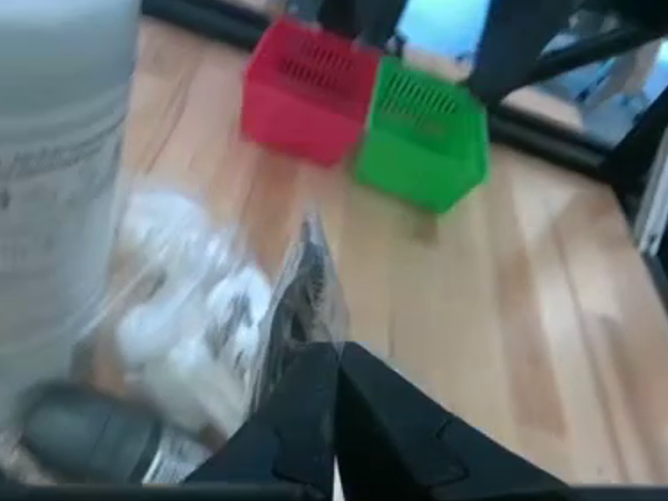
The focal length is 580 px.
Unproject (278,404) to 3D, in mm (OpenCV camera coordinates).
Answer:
(-8, 21, 76)

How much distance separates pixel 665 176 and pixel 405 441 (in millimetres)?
672

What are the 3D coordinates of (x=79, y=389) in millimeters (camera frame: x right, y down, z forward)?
(-119, 65, 257)

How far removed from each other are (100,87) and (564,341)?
0.412 meters

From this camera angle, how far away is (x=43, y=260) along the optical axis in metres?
0.199

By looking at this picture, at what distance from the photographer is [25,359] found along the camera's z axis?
0.233 metres

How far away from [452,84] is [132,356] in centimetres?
45.7

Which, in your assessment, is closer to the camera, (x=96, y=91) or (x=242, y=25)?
(x=96, y=91)

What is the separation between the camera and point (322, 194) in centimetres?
49.2

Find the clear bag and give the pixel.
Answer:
[311, 290]

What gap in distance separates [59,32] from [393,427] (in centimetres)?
13.8

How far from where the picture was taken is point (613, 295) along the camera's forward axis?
0.542m

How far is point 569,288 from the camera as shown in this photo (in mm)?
526

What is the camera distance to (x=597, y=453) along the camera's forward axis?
1.313 ft

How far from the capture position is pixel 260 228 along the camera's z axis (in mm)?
436

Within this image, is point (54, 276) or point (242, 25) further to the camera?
point (242, 25)

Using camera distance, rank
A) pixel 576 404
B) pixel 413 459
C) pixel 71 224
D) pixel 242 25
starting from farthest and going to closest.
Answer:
pixel 242 25
pixel 576 404
pixel 71 224
pixel 413 459

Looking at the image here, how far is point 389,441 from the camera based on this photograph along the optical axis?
69 mm
